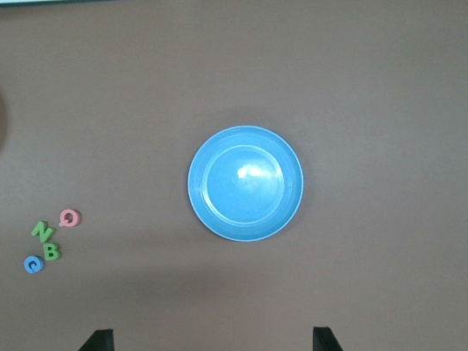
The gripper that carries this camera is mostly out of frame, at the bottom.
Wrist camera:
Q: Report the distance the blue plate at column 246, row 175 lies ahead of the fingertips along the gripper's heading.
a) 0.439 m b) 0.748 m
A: a
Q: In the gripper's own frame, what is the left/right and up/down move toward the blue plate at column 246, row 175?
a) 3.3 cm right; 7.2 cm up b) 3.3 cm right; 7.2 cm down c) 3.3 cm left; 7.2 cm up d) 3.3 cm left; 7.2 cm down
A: a
